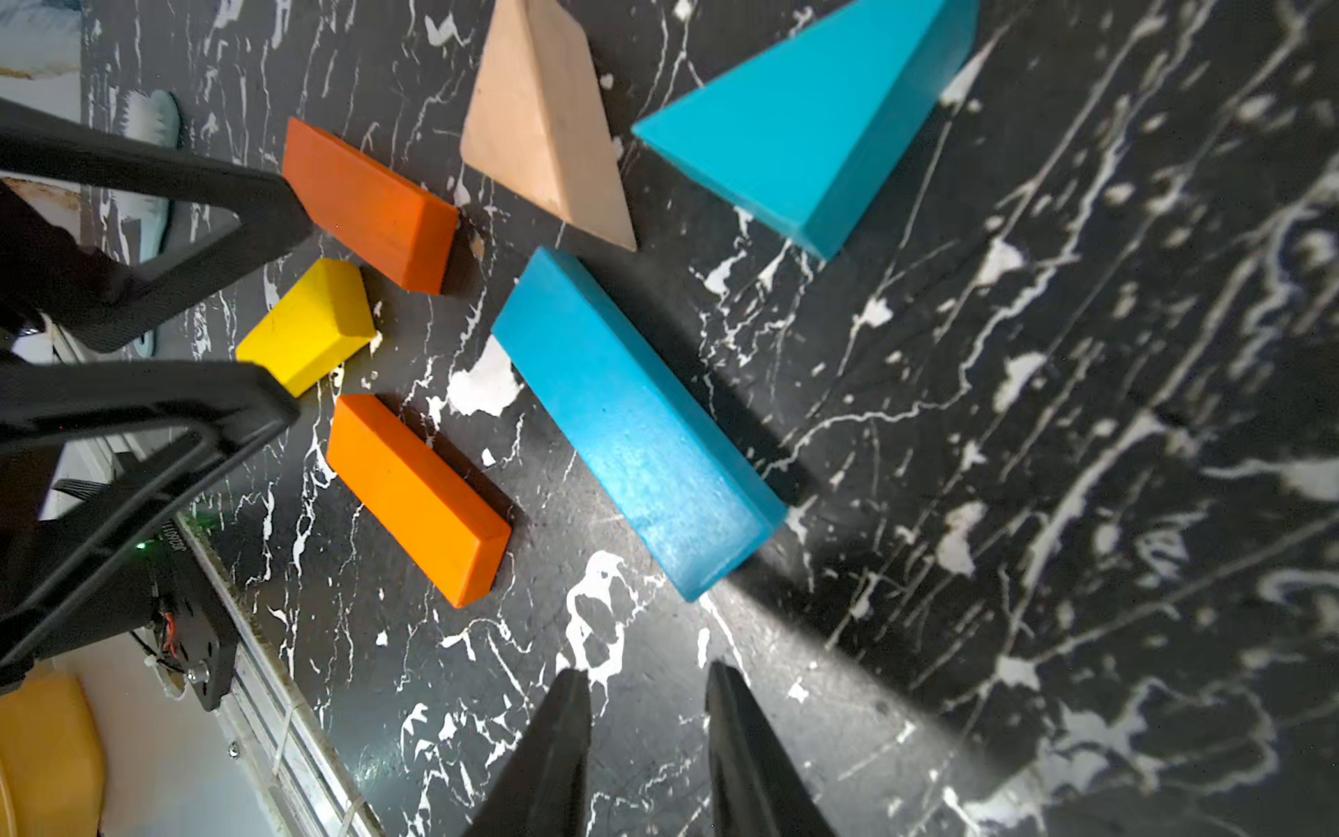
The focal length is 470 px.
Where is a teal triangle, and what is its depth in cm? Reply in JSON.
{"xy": [797, 132], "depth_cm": 7.6}
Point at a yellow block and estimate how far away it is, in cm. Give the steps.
Pixel: (314, 329)
Opposite edges: (282, 299), (345, 359)
Size in the image = √((345 - 282)² + (359 - 299)²) = 87 px
Real size ≈ 3.5 cm
Depth = focal length · real size / size in the image = 470 · 3.5 / 87 = 18.9 cm
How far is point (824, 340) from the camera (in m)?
0.104
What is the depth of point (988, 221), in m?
0.088
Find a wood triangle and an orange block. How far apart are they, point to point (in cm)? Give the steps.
Wood triangle: at (537, 141), depth ≈ 10.1 cm
Orange block: at (439, 518), depth ≈ 15.5 cm
Difference across the image ≈ 9.7 cm
Depth difference = 15.5 - 10.1 = 5.4 cm
Total distance = √(difference across the image² + depth difference²) = √(9.7² + 5.4²) = 11.1 cm
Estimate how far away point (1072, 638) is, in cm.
8.7
